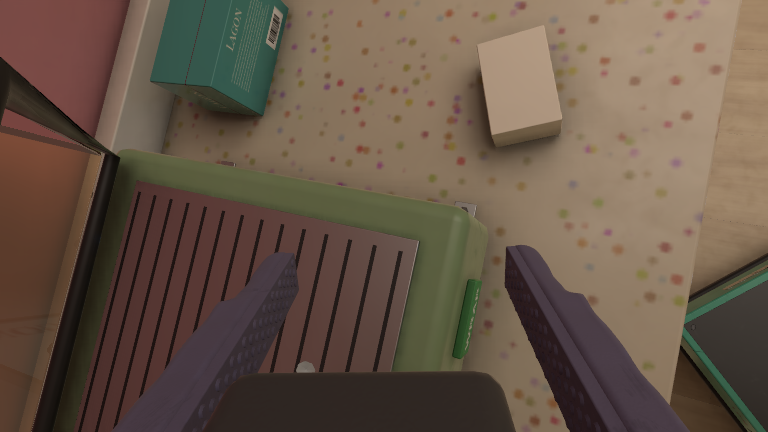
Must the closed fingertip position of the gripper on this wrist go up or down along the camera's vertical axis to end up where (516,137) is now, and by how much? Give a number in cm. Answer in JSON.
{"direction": "up", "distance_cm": 9.3}

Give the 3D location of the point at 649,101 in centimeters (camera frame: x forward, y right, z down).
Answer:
(37.8, 23.4, -10.1)

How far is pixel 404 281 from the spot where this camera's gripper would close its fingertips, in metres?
0.131

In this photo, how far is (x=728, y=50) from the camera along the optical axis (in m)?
0.362

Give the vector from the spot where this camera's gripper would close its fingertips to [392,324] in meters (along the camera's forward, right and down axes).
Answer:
(0.128, 0.000, 0.054)

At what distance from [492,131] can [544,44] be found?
0.287ft

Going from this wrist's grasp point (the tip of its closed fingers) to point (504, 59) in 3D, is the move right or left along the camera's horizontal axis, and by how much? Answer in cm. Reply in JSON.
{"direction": "right", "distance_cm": 10.3}

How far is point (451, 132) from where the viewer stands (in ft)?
1.436

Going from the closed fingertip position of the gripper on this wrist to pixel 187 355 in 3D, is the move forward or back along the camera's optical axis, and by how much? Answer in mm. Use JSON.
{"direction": "back", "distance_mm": 61}

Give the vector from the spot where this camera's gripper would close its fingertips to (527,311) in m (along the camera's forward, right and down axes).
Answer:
(-0.036, 0.038, 0.009)

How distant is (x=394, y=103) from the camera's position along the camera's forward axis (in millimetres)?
464

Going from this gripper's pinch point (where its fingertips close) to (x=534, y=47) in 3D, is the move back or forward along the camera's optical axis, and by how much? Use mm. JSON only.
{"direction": "forward", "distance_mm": 212}

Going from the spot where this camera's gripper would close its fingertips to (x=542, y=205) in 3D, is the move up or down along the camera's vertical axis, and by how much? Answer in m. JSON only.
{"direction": "up", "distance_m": 0.030}

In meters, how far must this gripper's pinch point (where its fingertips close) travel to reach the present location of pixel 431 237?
0.133

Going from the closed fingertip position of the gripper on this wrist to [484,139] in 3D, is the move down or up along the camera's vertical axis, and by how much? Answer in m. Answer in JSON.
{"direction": "up", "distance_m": 0.096}

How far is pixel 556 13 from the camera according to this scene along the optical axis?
416 millimetres

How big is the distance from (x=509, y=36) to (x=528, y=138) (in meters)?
0.094

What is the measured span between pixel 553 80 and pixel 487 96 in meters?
0.056

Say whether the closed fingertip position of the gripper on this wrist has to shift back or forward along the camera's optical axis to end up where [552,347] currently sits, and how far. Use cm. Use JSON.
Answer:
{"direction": "back", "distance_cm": 6.0}

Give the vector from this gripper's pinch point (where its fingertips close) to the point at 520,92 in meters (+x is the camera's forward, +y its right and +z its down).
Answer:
(0.211, 0.115, -0.130)
